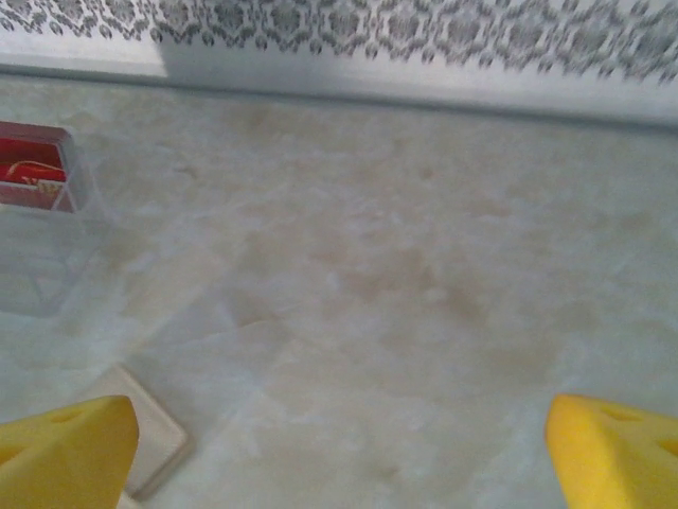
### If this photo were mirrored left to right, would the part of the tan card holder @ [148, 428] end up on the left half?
no

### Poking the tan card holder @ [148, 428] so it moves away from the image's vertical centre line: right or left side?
right

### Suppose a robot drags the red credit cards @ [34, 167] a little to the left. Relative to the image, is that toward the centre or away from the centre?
away from the centre

